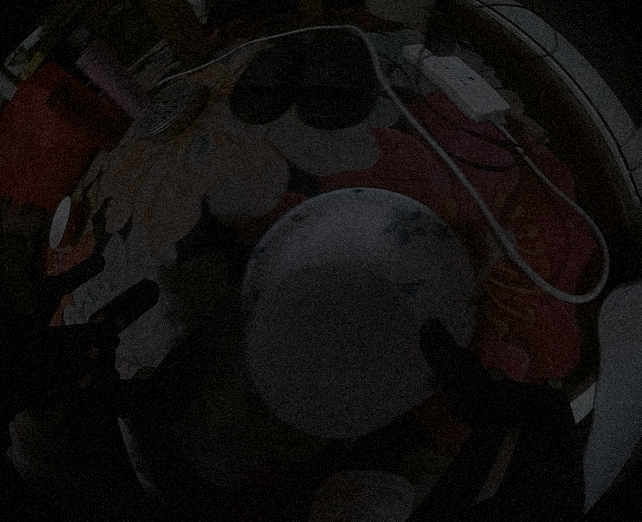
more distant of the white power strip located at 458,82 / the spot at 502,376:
the white power strip located at 458,82
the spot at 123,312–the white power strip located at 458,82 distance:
44.7 cm
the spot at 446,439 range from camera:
18.1 cm
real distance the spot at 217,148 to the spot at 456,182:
31.4 cm
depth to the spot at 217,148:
30.1 cm
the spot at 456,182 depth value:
24.5 cm
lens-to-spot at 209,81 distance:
35.0 cm
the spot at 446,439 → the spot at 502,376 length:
20.7 cm
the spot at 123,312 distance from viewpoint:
10.7 cm
